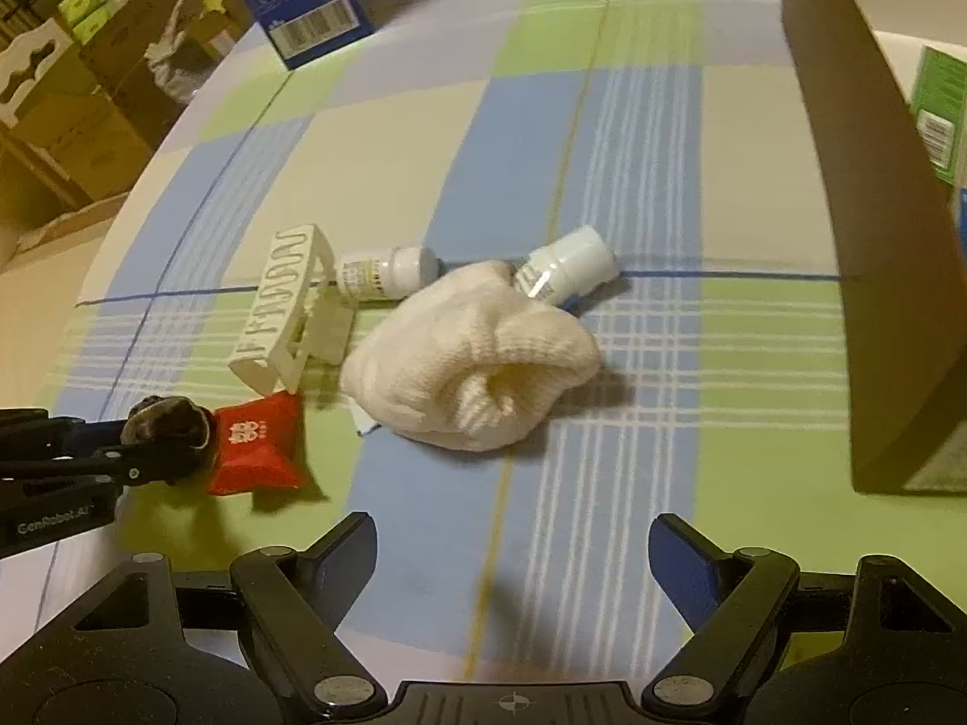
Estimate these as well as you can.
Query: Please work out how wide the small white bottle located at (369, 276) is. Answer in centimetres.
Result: It's about 2.5cm across.
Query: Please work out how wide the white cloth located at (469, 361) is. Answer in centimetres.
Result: roughly 7.3cm
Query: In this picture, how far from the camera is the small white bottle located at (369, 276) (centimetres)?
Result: 28.3cm.
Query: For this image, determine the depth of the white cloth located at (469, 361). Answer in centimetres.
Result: 20.0cm from the camera.
